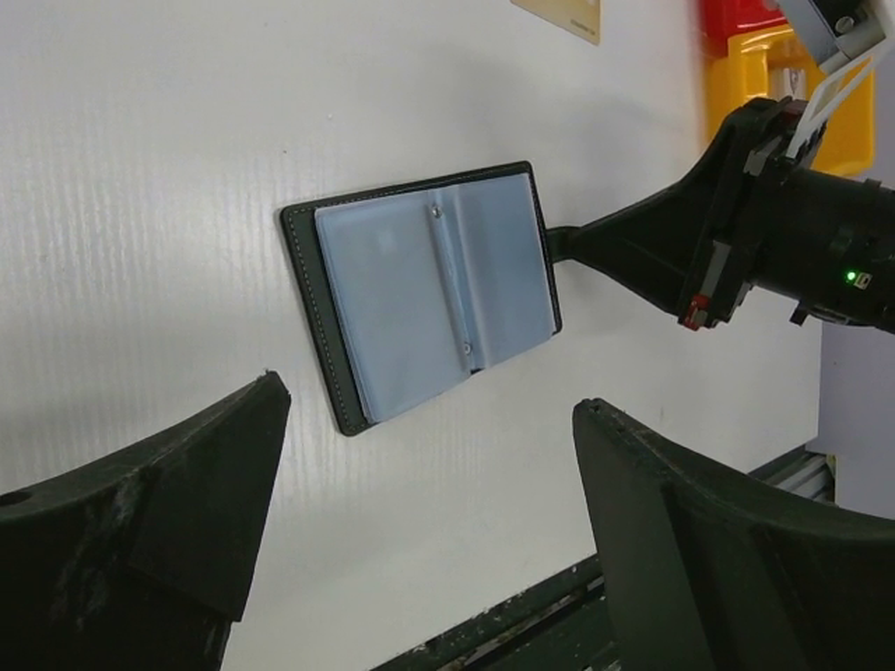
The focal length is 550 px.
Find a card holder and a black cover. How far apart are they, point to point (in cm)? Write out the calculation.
Card holder: at (427, 285), depth ≈ 26.4 cm
Black cover: at (297, 217), depth ≈ 22.5 cm
Gap in the image plane ≈ 5.7 cm
Depth gap = 26.4 - 22.5 = 3.9 cm
Total distance = √(gap in the image plane² + depth gap²) = √(5.7² + 3.9²) = 6.9 cm
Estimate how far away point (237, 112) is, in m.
0.211
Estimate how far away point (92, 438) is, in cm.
18.5
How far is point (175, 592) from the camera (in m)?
0.090
